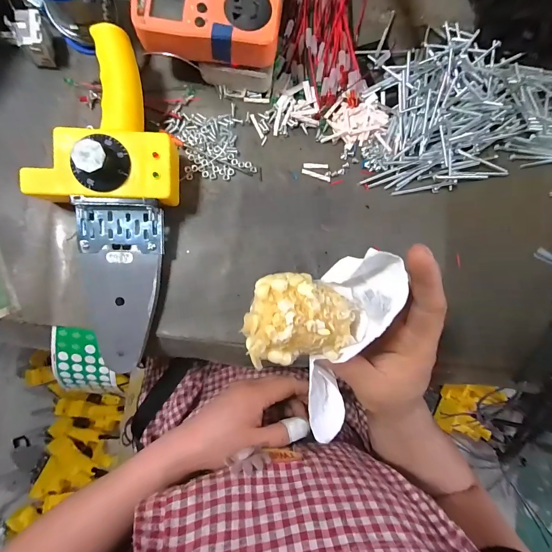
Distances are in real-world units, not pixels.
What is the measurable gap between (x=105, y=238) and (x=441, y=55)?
1.325 feet

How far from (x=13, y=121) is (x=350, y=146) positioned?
0.351 m

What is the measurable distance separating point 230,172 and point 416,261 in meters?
0.229

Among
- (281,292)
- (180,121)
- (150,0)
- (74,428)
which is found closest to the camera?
(281,292)

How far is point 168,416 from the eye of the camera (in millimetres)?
391

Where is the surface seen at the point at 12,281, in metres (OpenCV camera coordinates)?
(-0.257, 0.005, 0.301)

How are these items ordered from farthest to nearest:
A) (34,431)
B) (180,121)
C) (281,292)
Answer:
(34,431) > (180,121) > (281,292)

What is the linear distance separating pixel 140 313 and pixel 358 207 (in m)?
0.249

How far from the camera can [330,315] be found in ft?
0.559

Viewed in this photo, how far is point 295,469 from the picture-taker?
245 millimetres

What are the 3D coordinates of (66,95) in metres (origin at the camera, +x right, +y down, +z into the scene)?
(-0.218, -0.188, 0.321)

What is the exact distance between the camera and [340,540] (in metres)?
0.202

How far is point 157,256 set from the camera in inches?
11.65

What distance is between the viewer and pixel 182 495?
20.8 cm

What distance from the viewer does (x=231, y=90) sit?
1.082 ft

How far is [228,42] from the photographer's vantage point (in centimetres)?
27.7

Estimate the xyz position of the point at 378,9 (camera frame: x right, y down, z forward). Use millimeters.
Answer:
(119, -309, 358)

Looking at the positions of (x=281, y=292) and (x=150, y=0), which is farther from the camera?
(x=150, y=0)

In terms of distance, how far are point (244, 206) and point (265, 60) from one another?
0.138m

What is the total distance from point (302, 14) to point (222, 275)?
30.5cm

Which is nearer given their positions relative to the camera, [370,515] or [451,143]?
[370,515]

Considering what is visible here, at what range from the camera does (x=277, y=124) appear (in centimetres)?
33.3

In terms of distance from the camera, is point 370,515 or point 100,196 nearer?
point 370,515
